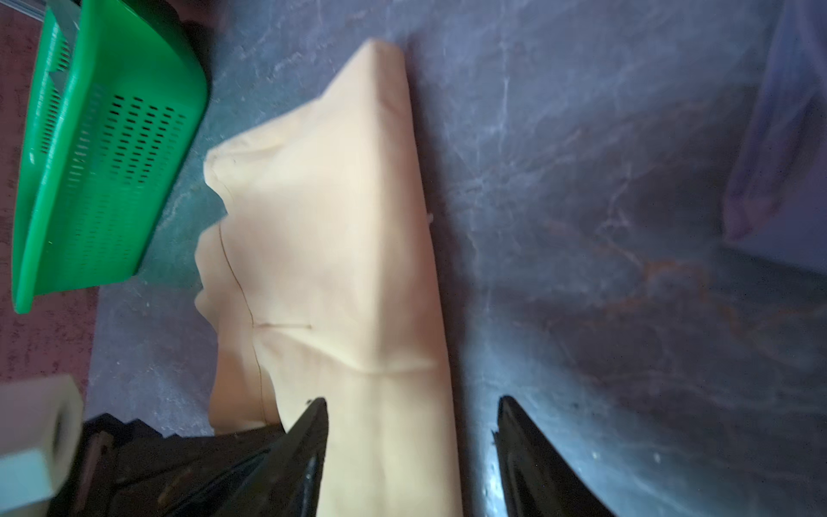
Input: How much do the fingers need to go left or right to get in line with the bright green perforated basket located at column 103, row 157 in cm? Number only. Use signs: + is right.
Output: -29.3
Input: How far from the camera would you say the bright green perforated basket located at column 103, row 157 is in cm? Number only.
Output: 27.4
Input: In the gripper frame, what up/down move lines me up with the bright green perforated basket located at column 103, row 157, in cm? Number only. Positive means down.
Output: -4.1
